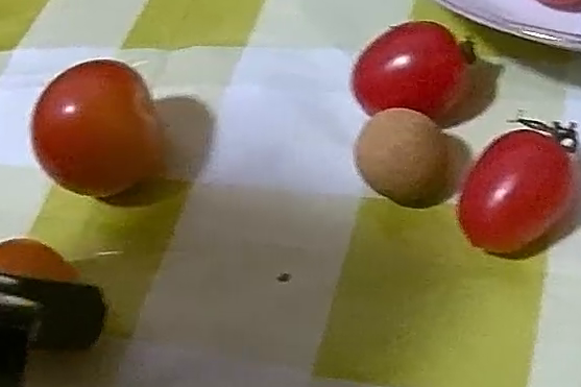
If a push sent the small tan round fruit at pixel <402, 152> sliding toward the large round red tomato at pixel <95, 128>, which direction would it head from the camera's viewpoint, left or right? left
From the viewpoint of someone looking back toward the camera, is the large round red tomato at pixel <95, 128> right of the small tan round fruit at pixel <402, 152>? yes
